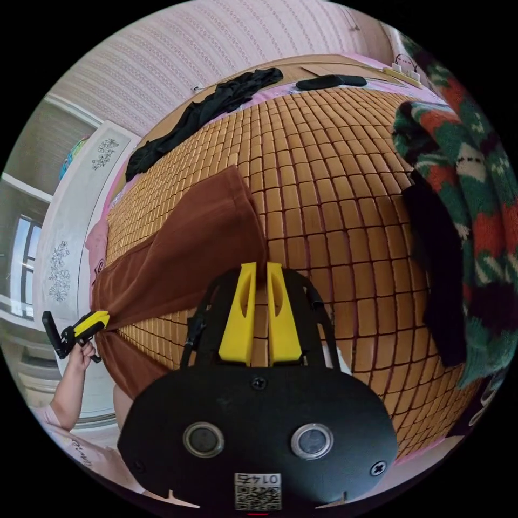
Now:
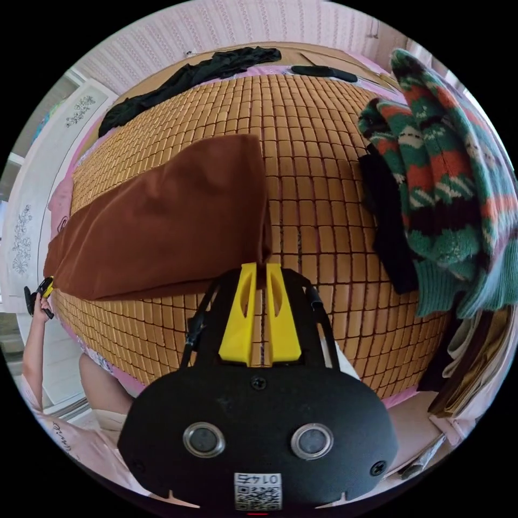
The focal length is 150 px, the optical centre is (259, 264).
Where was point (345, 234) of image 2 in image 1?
[391, 308]
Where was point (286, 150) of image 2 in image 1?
[310, 196]
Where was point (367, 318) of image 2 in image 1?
[405, 397]
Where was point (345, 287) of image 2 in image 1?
[384, 371]
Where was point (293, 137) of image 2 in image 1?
[316, 175]
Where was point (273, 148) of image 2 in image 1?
[293, 195]
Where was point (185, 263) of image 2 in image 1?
hidden
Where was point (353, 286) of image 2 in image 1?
[394, 369]
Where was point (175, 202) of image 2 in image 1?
[192, 271]
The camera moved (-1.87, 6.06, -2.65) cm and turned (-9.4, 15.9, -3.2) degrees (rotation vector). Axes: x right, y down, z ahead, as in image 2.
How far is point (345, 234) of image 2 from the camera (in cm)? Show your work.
In image 1: (391, 308)
Lens distortion: too large to triangulate
Depth ≈ 16.2 cm
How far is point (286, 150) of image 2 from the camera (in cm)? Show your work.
In image 1: (310, 196)
Lens distortion: too large to triangulate
Depth ≈ 17.6 cm
